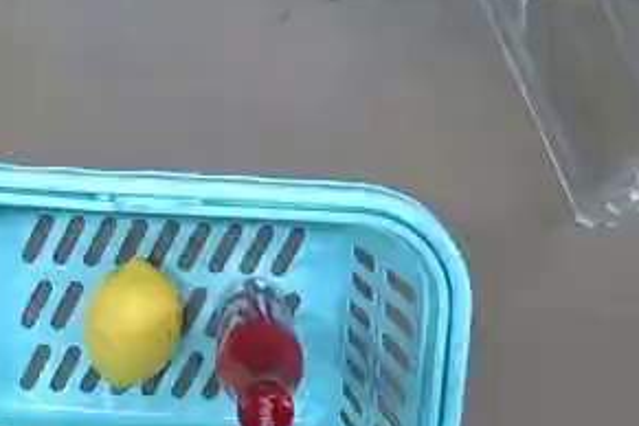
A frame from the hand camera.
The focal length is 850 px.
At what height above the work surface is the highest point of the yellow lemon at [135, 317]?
5.9 centimeters

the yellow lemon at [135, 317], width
7.2 centimeters

